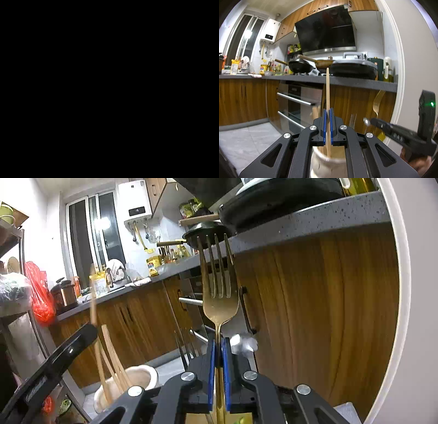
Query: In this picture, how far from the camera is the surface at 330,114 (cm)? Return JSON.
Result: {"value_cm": 10.6}
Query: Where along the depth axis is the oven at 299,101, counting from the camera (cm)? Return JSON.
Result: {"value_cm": 59.0}
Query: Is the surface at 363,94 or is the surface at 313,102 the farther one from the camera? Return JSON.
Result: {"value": "surface at 313,102"}
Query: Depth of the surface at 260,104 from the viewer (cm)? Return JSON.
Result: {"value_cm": 98.2}
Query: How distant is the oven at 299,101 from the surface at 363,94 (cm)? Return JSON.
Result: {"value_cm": 43.2}
